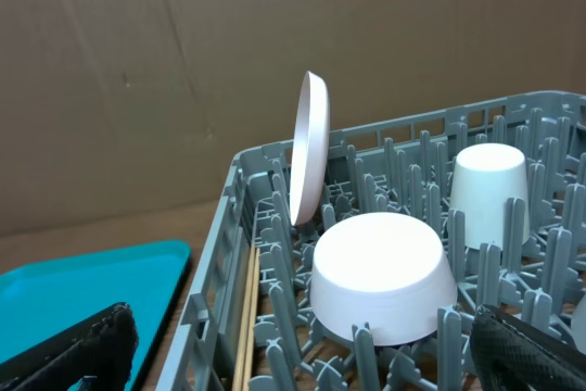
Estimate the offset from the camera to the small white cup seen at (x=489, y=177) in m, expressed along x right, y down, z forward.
(0.166, -0.015, 0.308)
